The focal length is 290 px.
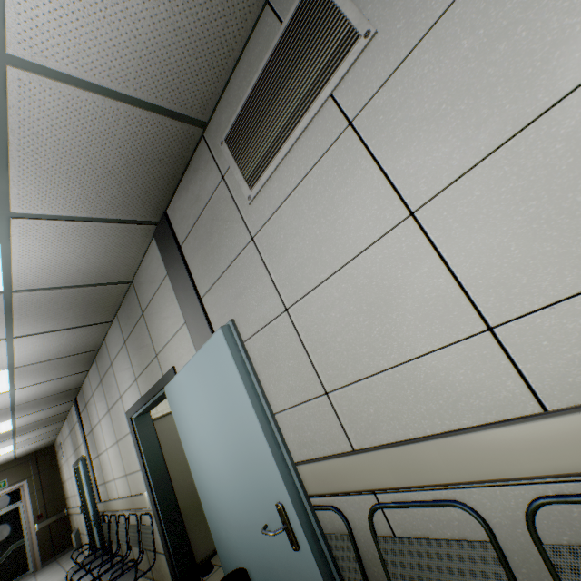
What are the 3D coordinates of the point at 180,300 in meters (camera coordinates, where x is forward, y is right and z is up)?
(2.42, -0.92, -0.09)

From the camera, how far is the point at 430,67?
3.31 ft

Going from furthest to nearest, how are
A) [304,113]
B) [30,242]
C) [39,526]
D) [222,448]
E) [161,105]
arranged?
1. [39,526]
2. [30,242]
3. [222,448]
4. [161,105]
5. [304,113]

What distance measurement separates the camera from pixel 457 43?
949mm

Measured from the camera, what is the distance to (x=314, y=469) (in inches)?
61.0

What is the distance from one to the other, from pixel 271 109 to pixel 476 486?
74.1 inches

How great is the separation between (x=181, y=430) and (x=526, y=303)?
261 centimetres

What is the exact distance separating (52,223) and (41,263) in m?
0.51

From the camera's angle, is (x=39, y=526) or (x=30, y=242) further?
(x=39, y=526)

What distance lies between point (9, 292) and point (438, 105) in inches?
133

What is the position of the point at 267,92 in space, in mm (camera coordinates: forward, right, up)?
(1519, -121, 1037)

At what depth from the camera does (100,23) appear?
1260 mm

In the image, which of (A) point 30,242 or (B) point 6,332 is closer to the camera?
(A) point 30,242

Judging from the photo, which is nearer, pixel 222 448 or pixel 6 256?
pixel 222 448

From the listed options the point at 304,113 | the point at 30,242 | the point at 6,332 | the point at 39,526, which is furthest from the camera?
the point at 39,526

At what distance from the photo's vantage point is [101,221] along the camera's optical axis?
225cm

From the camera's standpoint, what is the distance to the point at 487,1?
888 mm

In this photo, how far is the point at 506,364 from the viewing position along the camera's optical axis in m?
0.96

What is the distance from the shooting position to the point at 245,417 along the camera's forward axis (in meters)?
1.64

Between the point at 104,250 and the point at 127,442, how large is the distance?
2952 mm

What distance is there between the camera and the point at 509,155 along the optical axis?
0.89 meters

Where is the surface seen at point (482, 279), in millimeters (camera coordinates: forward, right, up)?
(975, 644, 38)

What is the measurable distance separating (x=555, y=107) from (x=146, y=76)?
5.76 ft
